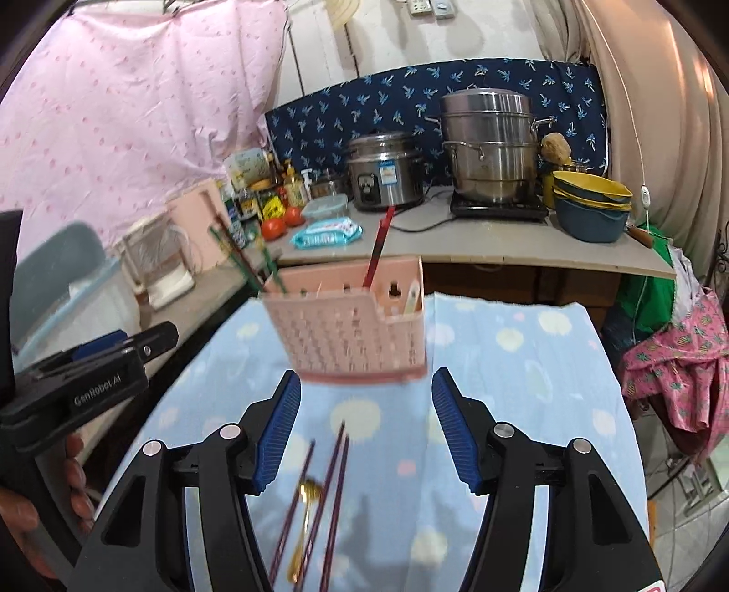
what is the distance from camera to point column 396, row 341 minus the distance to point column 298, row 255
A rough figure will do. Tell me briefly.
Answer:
Something like -0.41 m.
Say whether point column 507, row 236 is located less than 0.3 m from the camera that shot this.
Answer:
nope
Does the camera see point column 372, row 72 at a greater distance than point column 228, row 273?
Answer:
yep
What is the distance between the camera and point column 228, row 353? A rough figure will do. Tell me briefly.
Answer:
0.45 m, roughly.
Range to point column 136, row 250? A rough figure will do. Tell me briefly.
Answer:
The camera is 0.57 m from point column 136, row 250.
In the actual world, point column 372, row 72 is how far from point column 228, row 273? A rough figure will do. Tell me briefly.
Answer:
Approximately 1.03 m.
